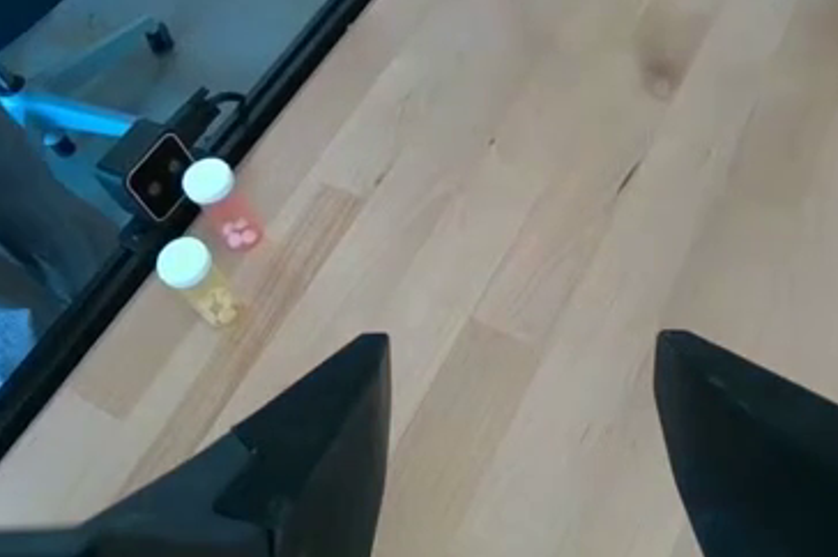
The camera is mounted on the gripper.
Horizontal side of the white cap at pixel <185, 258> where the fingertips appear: right
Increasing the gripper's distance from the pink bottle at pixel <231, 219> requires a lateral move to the right.
